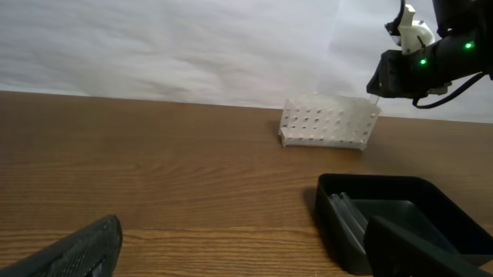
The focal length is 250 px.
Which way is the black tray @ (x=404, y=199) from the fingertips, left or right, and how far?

The horizontal offset in the image from the tool tip to the black tray @ (x=404, y=199) is 24.7 cm to the right.

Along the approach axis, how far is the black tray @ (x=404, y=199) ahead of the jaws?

The fingertips would draw even with the black tray @ (x=404, y=199) after a forward move of 23.9 cm.

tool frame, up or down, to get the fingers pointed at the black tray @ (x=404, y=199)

In the gripper frame, pointing straight at the black tray @ (x=404, y=199) requires the gripper to move down.

